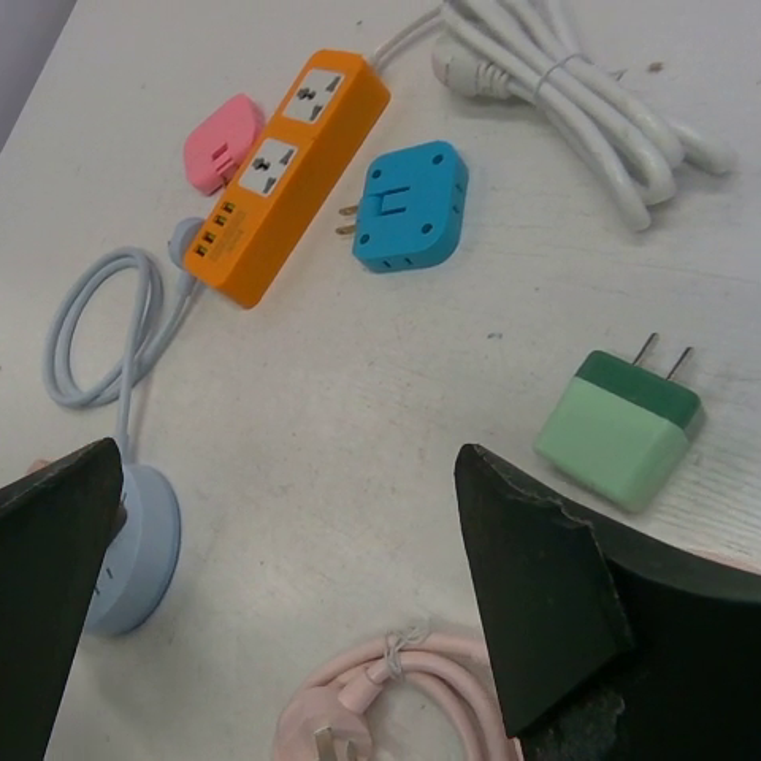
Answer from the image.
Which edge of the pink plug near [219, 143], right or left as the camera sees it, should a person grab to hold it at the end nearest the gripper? Right.
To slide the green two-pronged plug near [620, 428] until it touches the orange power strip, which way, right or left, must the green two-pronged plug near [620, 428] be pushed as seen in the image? Left.
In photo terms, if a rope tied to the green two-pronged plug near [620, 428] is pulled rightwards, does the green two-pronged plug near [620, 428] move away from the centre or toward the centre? Away from the centre.
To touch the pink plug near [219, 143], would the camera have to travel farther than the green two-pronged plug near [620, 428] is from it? Yes.
